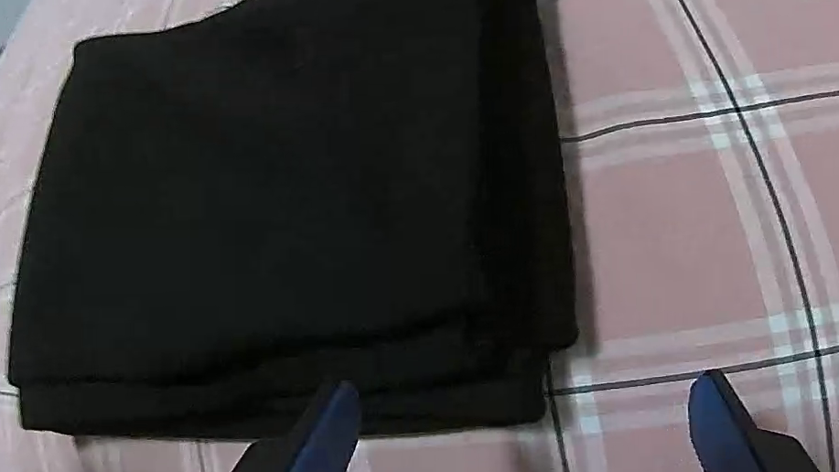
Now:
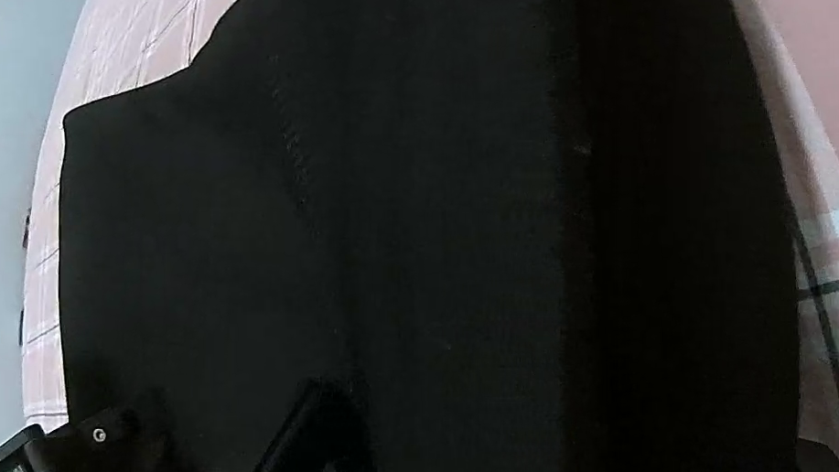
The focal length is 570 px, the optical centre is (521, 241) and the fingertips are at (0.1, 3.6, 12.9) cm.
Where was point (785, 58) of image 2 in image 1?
[591, 240]
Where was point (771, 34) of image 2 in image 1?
[585, 223]
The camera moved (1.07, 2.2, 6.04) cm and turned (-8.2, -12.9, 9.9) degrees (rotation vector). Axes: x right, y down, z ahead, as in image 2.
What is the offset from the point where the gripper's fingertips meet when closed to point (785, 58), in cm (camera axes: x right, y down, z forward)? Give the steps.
Same point in image 1: (591, 240)
Lens distortion: too large to triangulate
Estimated depth: about 11.6 cm
Right of the camera: about 6.1 cm
Down from the camera: about -4.2 cm
Offset = (right, down, depth) - fingertips = (6.1, -4.2, 11.6) - (0.1, 3.6, 12.9) = (6.0, -7.8, -1.3) cm
If I closed now, would that point be between the fingertips? no
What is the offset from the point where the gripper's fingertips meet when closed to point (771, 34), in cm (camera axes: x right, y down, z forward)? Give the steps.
Same point in image 1: (585, 223)
Lens distortion: too large to triangulate
Estimated depth: about 11.8 cm
Right of the camera: about 5.9 cm
Down from the camera: about -4.9 cm
Offset = (right, down, depth) - fingertips = (5.9, -4.9, 11.8) - (0.1, 3.6, 12.9) = (5.8, -8.5, -1.1) cm
If I closed now, would that point be between the fingertips? no
